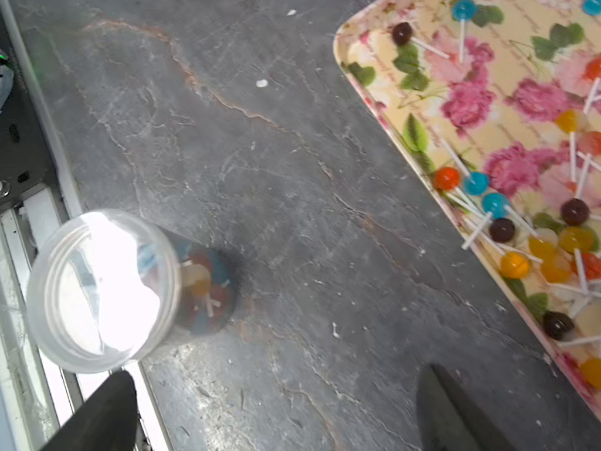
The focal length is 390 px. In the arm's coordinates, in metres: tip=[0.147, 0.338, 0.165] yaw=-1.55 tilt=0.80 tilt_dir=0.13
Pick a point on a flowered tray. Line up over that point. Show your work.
Flowered tray: pixel (486, 104)
Going straight down, the gripper lands at: (303, 353)
Offset right in the image ≈ 0.124 m
Offset up in the image ≈ 0.145 m
Image right, in the arm's axes = (cos(yaw), sin(yaw)) = (cos(-1.55), sin(-1.55)) = (0.021, -1.000)
Image up, in the arm's axes = (-sin(yaw), cos(yaw)) = (1.000, 0.021)
Move = offset right · image right + offset up · image up = 0.124 · (0.021, -1.000) + 0.145 · (1.000, 0.021) = (0.148, -0.121) m
Goal = tip + move = (0.147, 0.338) + (0.148, -0.121) = (0.295, 0.217) m
Distance to move = √(0.148² + (-0.121)²) = 0.191 m
Already lined up (within 0.02 m)? 0.191 ≥ 0.02, so no
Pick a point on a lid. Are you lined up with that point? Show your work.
Lid: pixel (102, 289)
Going straight down, the gripper lands at: (303, 353)
Offset right in the image ≈ -0.070 m
Offset up in the image ≈ 0.028 m
Image right, in the arm's axes = (cos(yaw), sin(yaw)) = (cos(-1.55), sin(-1.55)) = (0.021, -1.000)
Image up, in the arm's axes = (-sin(yaw), cos(yaw)) = (1.000, 0.021)
Move = offset right · image right + offset up · image up = -0.070 · (0.021, -1.000) + 0.028 · (1.000, 0.021) = (0.027, 0.071) m
Goal = tip + move = (0.147, 0.338) + (0.027, 0.071) = (0.174, 0.409) m
Distance to move = √(0.027² + 0.071²) = 0.076 m
Lined up (within 0.02 m)? 0.076 ≥ 0.02, so no
